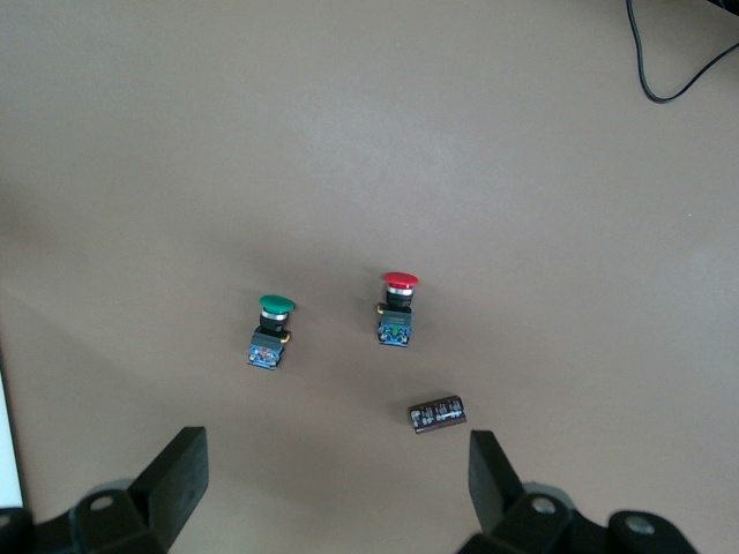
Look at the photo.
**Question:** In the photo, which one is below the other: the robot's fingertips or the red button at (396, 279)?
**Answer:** In the photo, the robot's fingertips are below the red button at (396, 279).

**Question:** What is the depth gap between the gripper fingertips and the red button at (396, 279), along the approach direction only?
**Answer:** Approximately 32.6 cm.

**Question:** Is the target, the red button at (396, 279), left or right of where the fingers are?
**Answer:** For the red button at (396, 279), it's right.

